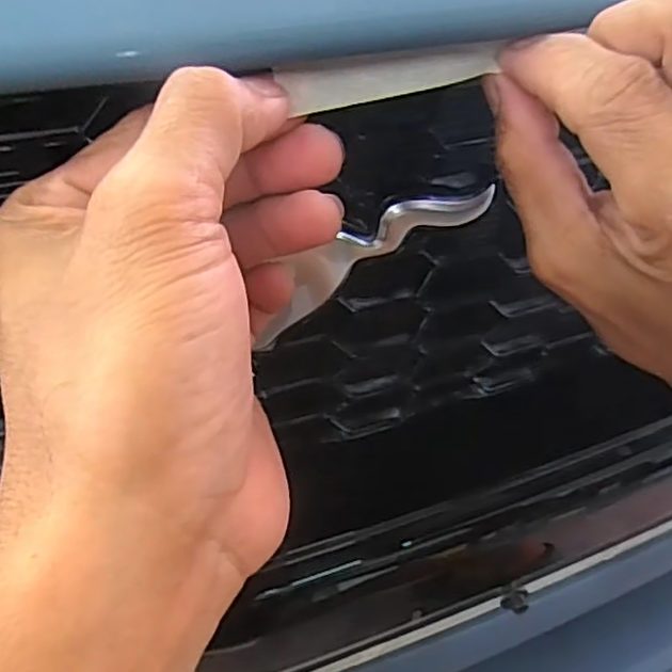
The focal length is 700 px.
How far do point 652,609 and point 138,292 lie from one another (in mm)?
512

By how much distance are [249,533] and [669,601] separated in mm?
470

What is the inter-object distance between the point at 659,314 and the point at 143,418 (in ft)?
0.451

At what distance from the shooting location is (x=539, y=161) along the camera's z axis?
19.9 cm

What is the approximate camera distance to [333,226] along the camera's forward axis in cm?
18.9

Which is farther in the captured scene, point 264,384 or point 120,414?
point 264,384

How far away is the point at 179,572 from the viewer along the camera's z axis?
0.458 feet

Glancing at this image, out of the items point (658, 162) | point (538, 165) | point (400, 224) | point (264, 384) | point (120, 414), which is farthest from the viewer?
point (264, 384)

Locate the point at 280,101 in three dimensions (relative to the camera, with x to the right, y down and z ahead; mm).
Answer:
(-14, -57, 170)

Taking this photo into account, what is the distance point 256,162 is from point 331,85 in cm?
2.9

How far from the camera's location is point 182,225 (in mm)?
138

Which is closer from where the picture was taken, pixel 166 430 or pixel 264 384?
pixel 166 430

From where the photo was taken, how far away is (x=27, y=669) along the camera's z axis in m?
0.124

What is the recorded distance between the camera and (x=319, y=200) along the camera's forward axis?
0.186 meters

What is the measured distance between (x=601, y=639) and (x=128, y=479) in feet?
1.571

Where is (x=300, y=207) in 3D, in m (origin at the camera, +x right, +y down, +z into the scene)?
(-0.010, -0.035, 0.187)

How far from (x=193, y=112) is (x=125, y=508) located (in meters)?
0.081

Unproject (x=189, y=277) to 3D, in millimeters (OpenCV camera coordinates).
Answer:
(-29, -11, 137)

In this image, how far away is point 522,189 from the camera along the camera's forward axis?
20.4 centimetres

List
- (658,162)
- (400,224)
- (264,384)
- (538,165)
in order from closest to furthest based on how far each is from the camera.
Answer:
1. (658,162)
2. (538,165)
3. (400,224)
4. (264,384)

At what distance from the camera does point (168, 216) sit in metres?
0.136

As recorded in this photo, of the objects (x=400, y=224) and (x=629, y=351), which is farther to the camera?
(x=400, y=224)

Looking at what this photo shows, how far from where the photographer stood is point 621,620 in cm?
50.5
